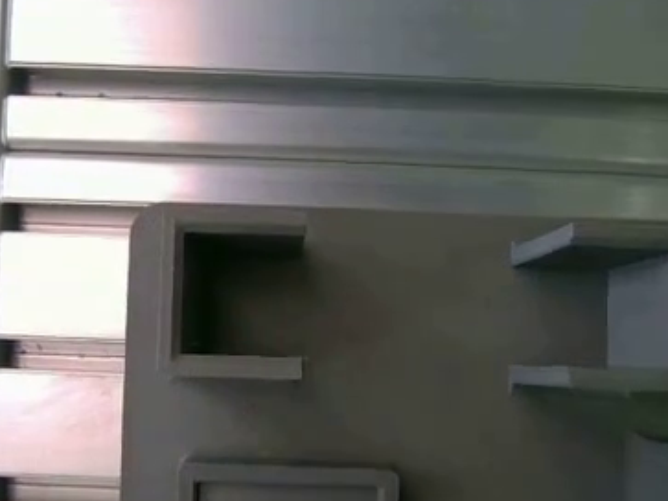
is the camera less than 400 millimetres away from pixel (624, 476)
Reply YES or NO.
YES
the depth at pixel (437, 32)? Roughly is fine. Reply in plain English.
226 millimetres from the camera.
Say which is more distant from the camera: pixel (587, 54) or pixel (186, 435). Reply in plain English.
Pixel (587, 54) sits farther back.
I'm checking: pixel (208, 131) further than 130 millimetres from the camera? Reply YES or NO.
YES
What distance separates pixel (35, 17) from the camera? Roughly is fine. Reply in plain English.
That's 214 millimetres.
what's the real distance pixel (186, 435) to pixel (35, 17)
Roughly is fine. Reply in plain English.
Somewhere around 129 millimetres.
